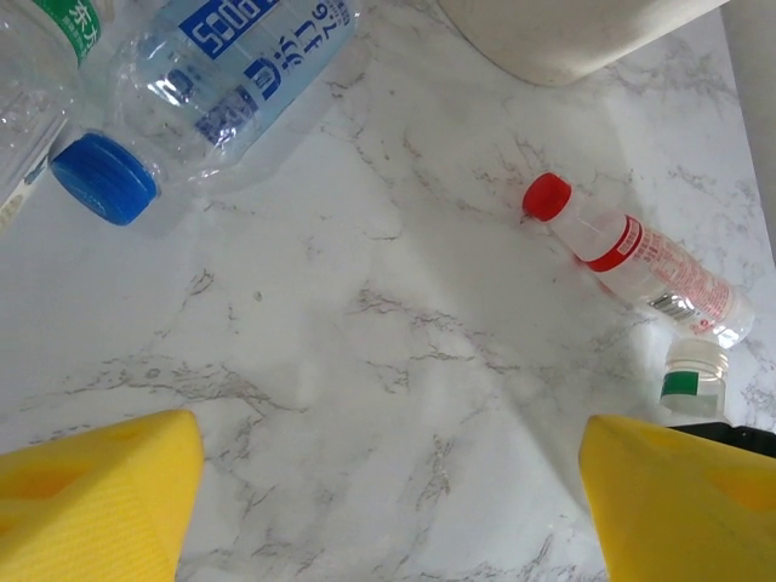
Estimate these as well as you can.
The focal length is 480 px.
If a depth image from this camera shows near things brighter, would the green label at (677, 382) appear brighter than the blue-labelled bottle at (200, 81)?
no

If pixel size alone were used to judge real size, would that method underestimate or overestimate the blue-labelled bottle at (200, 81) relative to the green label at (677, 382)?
overestimate

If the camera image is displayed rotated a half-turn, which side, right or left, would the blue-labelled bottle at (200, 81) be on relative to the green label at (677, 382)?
right

